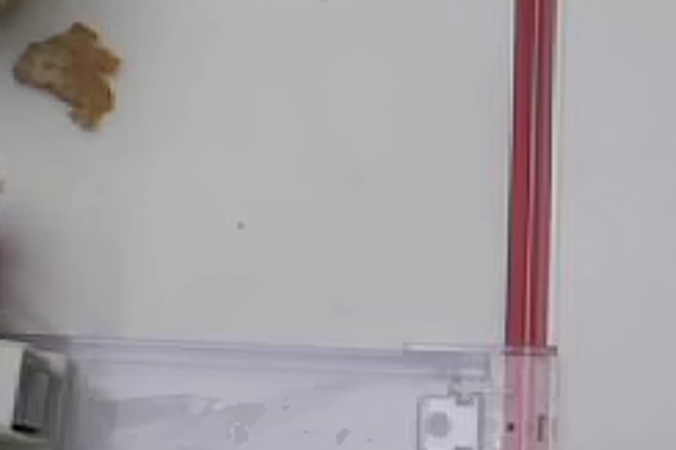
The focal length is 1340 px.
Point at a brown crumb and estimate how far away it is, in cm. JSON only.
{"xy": [67, 64], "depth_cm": 33.4}
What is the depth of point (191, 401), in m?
0.32
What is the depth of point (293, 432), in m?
0.32
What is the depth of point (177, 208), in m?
0.33
